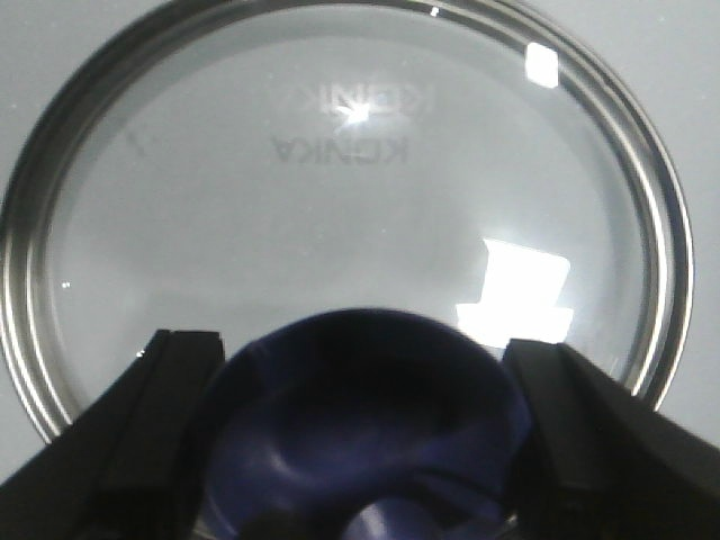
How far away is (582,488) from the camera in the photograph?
0.076 meters

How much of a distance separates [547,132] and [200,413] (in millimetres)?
110

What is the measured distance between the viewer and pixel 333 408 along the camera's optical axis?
8.9 centimetres

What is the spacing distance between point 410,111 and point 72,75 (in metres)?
0.081

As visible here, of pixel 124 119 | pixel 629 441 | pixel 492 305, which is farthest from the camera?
pixel 492 305

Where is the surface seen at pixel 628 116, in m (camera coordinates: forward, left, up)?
(0.144, -0.069, 0.033)

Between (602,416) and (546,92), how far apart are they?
0.087m

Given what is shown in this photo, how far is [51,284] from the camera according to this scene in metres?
0.150

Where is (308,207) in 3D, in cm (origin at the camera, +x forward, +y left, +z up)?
(14.8, 1.4, 1.0)

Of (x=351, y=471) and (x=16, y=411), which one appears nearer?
(x=351, y=471)

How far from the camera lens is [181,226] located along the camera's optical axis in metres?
0.147

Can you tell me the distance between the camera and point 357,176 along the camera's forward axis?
146mm

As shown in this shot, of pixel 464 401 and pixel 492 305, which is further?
pixel 492 305

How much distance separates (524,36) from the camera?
0.137 m

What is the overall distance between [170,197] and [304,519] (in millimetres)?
91

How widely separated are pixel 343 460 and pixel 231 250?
0.259 ft

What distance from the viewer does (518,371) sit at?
9.9 centimetres

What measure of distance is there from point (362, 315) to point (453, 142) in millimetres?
71

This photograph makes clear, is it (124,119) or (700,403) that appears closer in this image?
(124,119)

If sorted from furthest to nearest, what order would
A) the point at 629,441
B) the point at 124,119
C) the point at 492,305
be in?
the point at 492,305, the point at 124,119, the point at 629,441

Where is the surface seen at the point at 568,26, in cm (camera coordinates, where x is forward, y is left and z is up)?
(13.6, -5.1, 5.3)

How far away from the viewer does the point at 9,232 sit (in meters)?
0.141

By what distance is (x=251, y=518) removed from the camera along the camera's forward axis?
0.269ft
